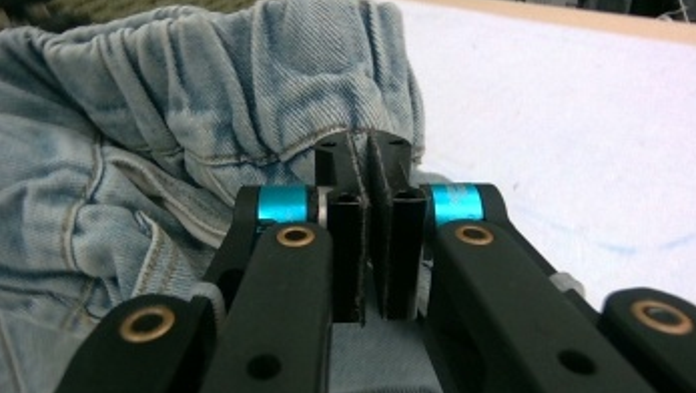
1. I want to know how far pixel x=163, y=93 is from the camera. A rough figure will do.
The depth is 15 cm.
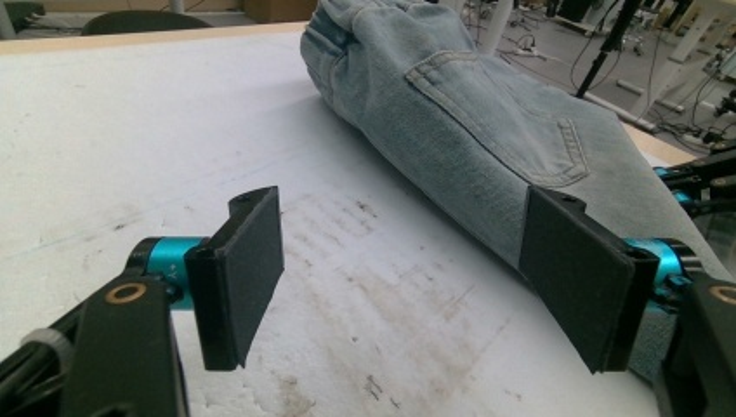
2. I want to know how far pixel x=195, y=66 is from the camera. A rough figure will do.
The depth is 32 cm.
